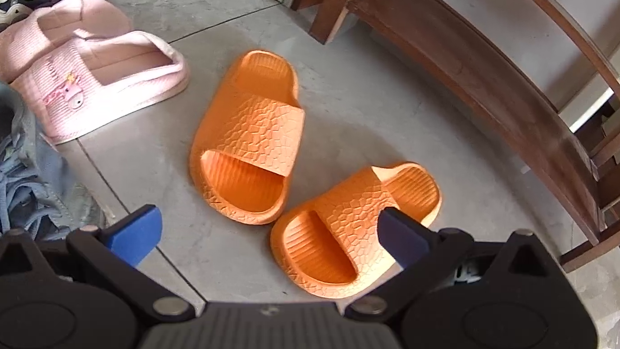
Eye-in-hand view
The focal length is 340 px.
Q1. For the pink slipper located at (85,85) to have a smaller x coordinate than the orange slipper located at (245,144), which way must the x-axis increase across the image: right or left?
A1. Right

Q2. A hand reaching in from which edge of the photo is less likely to knock the pink slipper located at (85,85), right or left?
A2. Right

